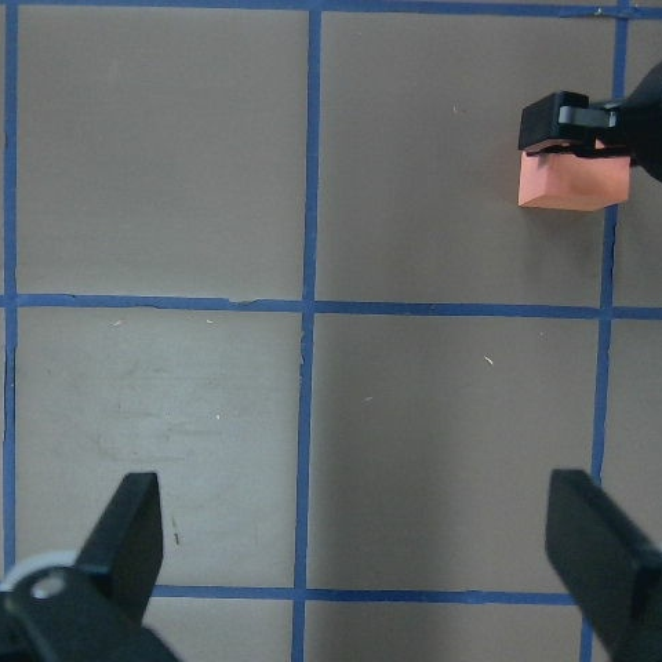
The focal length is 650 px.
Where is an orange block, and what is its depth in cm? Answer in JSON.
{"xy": [553, 179], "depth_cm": 45.5}
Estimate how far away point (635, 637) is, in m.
0.078
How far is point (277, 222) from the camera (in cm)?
51.6
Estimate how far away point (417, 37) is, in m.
0.507
